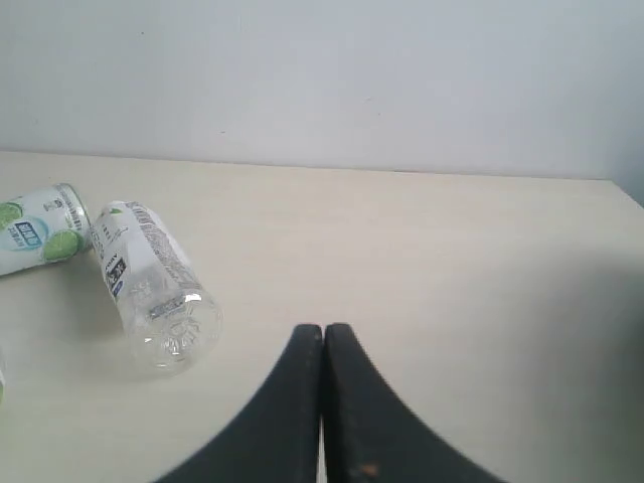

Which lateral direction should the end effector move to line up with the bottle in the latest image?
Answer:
left
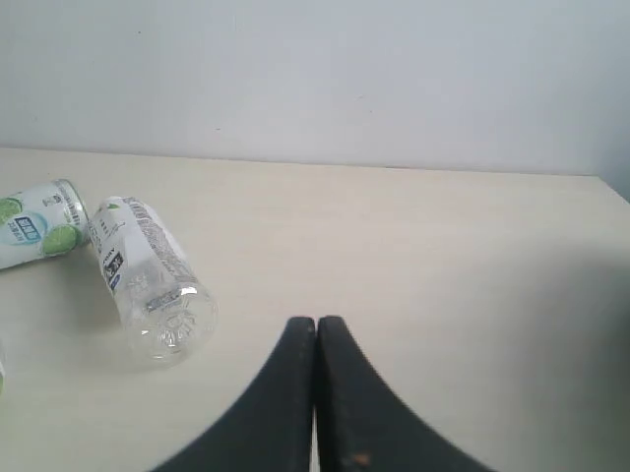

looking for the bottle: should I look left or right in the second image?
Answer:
left
